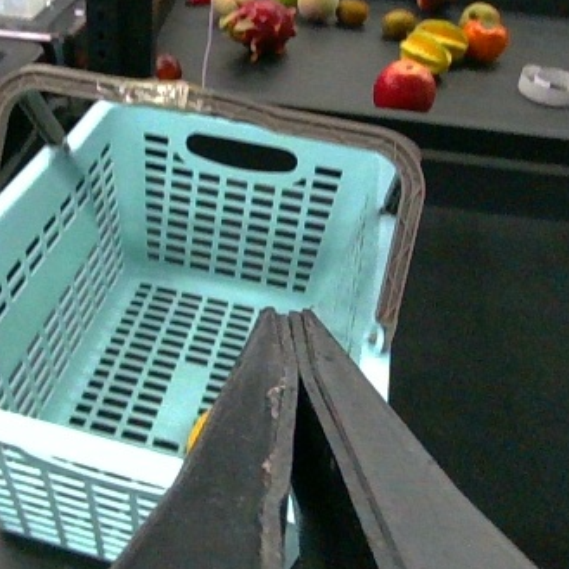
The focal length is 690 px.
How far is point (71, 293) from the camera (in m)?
0.607
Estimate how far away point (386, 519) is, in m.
0.061
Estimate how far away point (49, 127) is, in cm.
52.7
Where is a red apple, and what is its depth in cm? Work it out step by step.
Location: (405, 87)
Opposite edges: (376, 81), (435, 87)
Size in pixels = sqrt((435 - 376)^2 + (87 - 81)^2) = 59 px
Physical size ≈ 9.0 cm
Depth = focal length * physical size / size in pixels = 690 * 9.0 / 59 = 105.3 cm
